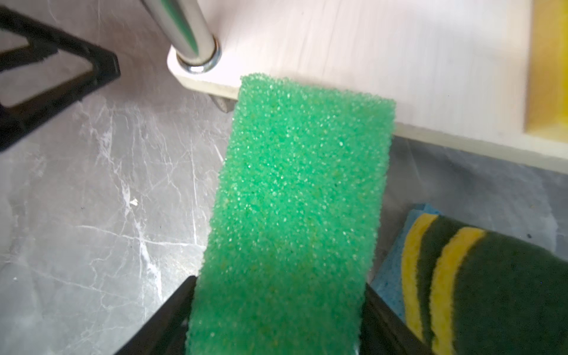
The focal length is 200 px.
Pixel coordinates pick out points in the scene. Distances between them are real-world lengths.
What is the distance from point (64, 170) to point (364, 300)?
28.0 cm

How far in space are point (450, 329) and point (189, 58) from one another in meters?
0.201

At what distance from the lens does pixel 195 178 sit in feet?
0.626

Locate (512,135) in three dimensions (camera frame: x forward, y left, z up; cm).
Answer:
(11.7, -13.8, 2.0)

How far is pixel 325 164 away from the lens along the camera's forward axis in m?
0.081

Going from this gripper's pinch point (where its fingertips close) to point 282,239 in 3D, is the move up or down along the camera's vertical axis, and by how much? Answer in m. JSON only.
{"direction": "up", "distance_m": 0.025}

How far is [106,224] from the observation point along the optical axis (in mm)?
189

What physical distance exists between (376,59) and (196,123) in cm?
16.2

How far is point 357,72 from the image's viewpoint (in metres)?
0.128

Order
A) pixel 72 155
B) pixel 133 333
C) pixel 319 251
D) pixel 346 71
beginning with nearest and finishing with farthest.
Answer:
1. pixel 319 251
2. pixel 346 71
3. pixel 133 333
4. pixel 72 155

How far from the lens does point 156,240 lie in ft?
0.604

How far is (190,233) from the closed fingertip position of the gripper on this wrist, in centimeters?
11.9

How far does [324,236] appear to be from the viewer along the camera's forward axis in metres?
0.079

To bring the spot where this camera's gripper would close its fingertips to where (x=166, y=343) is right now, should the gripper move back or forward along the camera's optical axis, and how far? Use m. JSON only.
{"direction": "back", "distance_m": 0.025}

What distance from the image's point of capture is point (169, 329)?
7.0 centimetres

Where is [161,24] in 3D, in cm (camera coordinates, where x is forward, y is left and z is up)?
(10.5, 6.1, 7.3)

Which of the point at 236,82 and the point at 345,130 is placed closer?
the point at 345,130

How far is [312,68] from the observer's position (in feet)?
0.424

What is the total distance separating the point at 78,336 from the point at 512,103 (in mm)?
366

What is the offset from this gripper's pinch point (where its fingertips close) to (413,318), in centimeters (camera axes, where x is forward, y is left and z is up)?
(3.3, -8.8, -3.7)

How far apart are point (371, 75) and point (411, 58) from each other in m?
0.028

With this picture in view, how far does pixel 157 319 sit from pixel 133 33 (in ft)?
0.881

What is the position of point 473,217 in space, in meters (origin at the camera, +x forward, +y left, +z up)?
(0.172, -0.169, -0.037)

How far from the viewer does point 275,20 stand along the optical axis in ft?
0.446

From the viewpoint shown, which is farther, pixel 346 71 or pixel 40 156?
pixel 40 156

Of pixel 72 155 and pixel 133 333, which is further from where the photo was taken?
pixel 72 155

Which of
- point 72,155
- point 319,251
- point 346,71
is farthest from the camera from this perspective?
point 72,155
